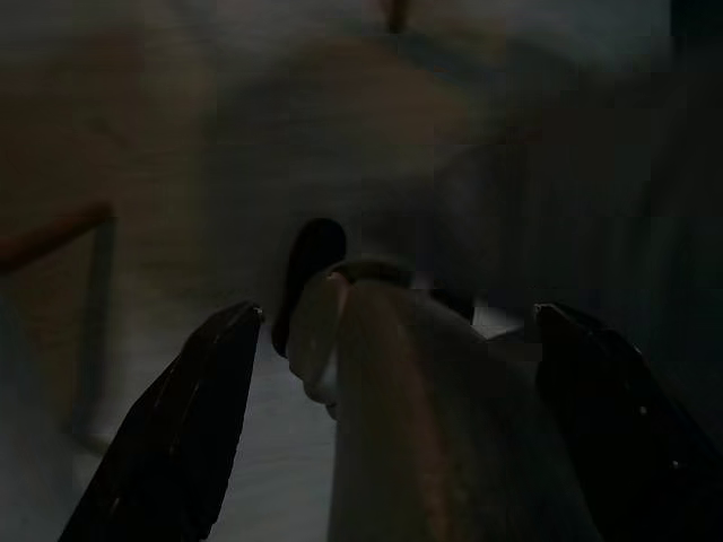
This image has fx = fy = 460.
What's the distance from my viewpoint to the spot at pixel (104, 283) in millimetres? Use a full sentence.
The depth at the spot at pixel (104, 283) is 566 millimeters.
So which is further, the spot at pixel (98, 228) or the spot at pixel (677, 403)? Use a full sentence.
Comparing the spot at pixel (98, 228) with the spot at pixel (677, 403), the object at greater depth is the spot at pixel (98, 228).
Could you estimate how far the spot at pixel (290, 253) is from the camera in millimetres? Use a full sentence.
The spot at pixel (290, 253) is at a depth of 610 millimeters.
